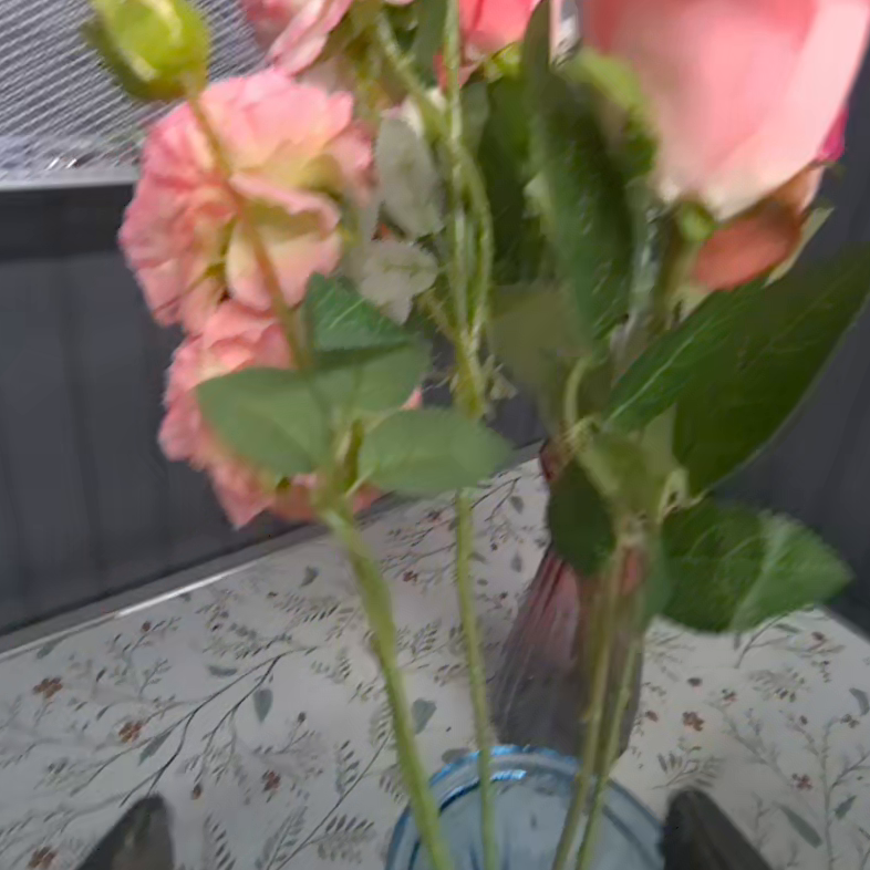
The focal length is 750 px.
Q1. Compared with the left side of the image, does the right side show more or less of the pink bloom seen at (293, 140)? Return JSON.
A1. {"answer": "less"}

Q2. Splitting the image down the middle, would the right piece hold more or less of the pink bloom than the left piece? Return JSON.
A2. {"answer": "less"}

